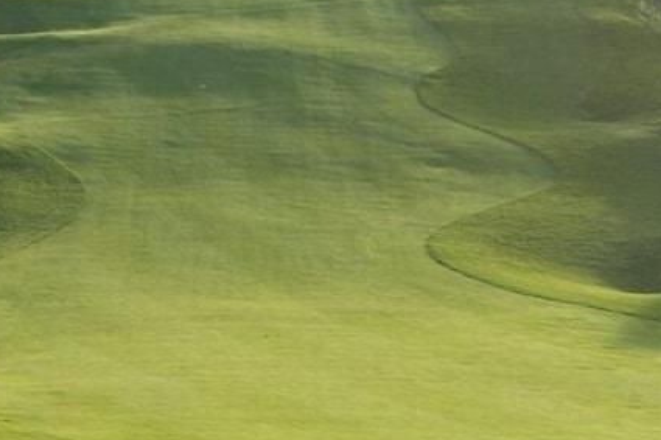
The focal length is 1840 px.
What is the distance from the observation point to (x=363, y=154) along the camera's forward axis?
69193 mm

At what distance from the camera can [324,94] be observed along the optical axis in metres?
75.2

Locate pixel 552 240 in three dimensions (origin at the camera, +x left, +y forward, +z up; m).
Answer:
(-7.61, 62.82, -0.69)

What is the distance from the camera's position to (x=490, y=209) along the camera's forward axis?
64650 millimetres

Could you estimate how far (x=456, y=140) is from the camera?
71692 millimetres

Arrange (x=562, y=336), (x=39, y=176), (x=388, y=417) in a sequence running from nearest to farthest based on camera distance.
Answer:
(x=388, y=417) < (x=562, y=336) < (x=39, y=176)

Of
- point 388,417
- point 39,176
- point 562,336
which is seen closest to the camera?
point 388,417

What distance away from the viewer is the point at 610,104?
77795 mm

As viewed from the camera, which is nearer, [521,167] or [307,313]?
[307,313]

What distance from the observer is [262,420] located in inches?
1644

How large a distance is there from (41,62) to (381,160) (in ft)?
54.6

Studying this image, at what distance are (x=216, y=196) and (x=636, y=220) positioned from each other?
15.1m

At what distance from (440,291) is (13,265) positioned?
1290cm

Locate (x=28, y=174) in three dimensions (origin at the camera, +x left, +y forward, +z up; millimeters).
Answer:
(10308, 63642, 1529)

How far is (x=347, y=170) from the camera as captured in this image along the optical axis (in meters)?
67.4

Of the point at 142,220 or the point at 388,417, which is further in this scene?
the point at 142,220

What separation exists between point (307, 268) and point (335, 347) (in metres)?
8.49

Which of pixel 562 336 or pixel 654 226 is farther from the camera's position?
pixel 654 226

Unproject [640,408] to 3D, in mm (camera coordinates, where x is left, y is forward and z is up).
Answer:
(-7734, 45604, -4698)

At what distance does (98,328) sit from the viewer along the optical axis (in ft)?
164

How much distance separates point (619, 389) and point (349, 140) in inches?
1000

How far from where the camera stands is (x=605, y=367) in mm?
49282

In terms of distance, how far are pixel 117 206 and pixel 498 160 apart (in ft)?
52.7
